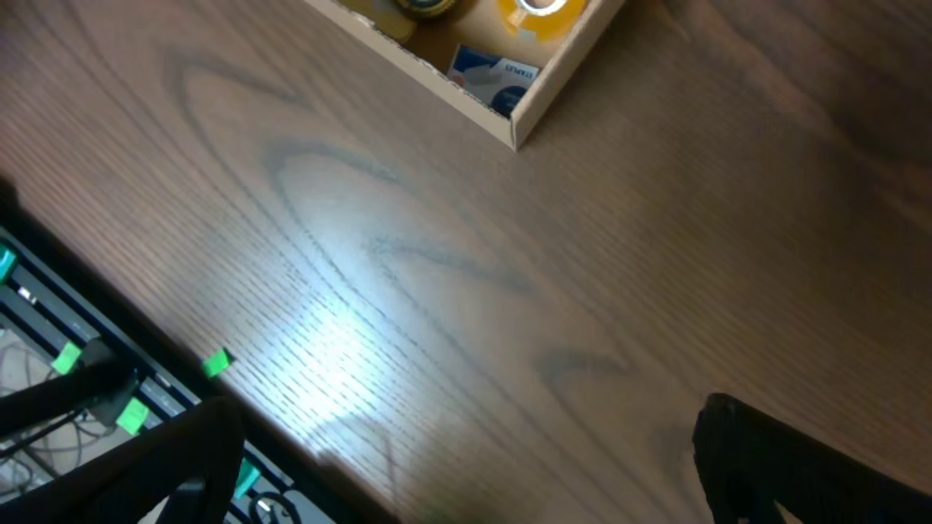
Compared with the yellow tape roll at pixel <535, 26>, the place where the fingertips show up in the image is lower.
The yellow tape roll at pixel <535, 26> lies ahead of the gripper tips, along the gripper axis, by 24.0 cm.
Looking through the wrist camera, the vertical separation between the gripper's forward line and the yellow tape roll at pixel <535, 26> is 8.1 cm up.
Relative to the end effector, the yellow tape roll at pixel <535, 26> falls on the right.
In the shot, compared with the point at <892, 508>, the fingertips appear higher.
